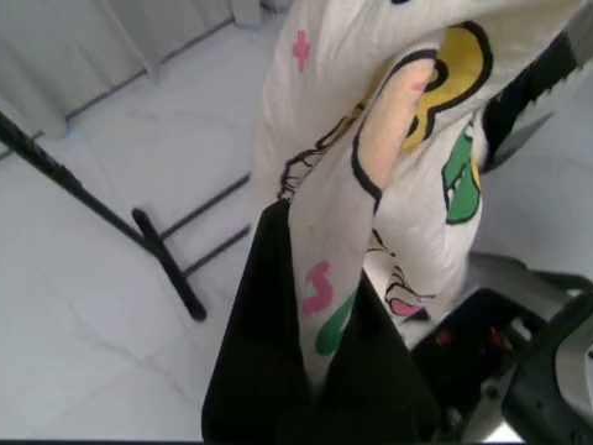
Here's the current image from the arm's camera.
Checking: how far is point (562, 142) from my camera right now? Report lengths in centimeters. Approximately 118.1 cm
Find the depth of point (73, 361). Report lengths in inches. Approximately 40.6 in
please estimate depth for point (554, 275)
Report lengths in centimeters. Approximately 85.8 cm
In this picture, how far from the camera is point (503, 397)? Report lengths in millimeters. Approximately 379 mm
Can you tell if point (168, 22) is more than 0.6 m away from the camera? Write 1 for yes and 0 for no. 1
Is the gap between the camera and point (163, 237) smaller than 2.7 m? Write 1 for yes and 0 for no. 1
